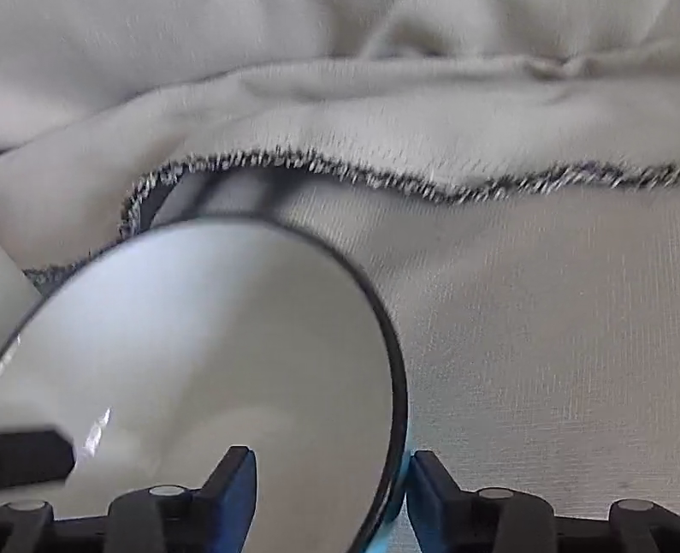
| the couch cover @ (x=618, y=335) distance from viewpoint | 0.20 metres |
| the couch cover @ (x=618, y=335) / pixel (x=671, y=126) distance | 0.11 metres |
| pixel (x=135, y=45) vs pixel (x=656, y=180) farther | pixel (x=135, y=45) |
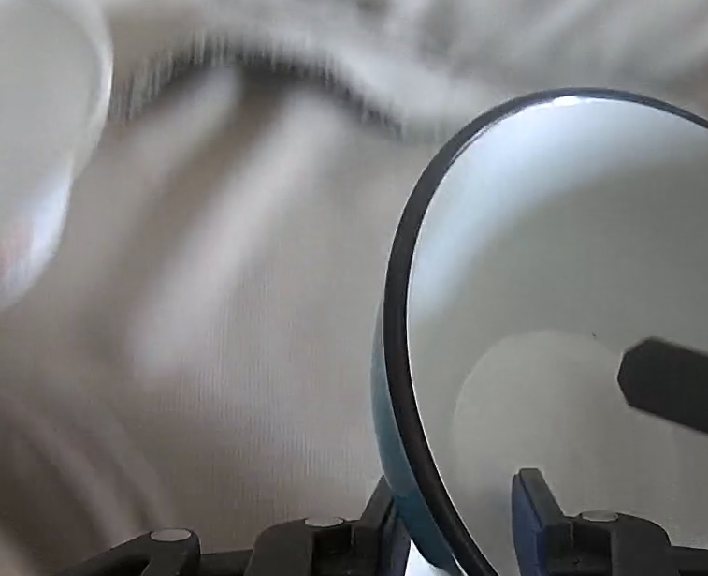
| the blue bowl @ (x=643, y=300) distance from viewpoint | 0.17 metres |
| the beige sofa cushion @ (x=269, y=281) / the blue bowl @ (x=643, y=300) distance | 0.18 metres |
